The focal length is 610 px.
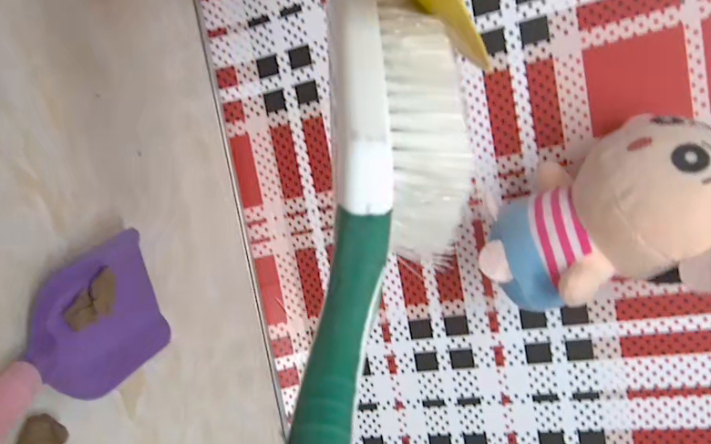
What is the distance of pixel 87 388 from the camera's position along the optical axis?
0.31 m

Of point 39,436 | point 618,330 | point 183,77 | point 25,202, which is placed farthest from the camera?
point 618,330

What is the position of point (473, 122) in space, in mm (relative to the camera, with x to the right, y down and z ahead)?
(99, -79, 548)

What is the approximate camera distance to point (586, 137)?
20.68 inches

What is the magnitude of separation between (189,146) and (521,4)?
290 millimetres

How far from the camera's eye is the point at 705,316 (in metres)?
0.52

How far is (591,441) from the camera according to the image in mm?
559

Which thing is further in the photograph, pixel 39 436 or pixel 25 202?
pixel 25 202

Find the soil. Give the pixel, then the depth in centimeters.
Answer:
(92, 304), 31.9 centimeters

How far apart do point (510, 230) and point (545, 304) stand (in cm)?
5.6

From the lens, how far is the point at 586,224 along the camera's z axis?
17.26 inches

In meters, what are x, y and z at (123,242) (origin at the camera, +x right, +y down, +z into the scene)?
(-0.135, 0.011, 0.344)

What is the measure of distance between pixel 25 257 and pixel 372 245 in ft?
0.81

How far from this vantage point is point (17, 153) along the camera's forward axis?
0.30 m

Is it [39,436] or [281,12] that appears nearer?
[39,436]

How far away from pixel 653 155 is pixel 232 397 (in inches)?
13.43

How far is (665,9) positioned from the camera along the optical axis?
1.633ft

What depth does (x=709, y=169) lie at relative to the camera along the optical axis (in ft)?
1.32
